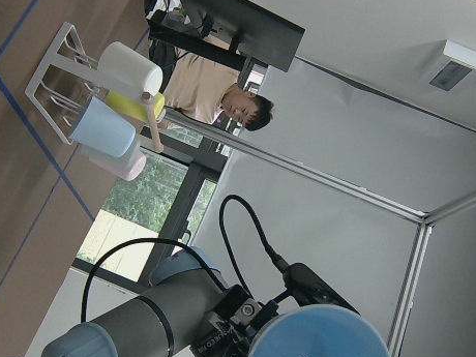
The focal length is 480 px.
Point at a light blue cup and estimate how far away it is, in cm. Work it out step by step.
Pixel: (100, 129)
Edges: (80, 116), (128, 145)
Size in pixels = √((128 − 80)² + (145 − 116)²) = 56 px
True size ≈ 8.2 cm
Depth = focal length × true size ÷ size in pixels = 480 × 8.2 ÷ 56 = 70.3 cm
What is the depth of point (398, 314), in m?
1.353
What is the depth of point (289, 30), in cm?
102.2
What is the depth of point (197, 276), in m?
0.602
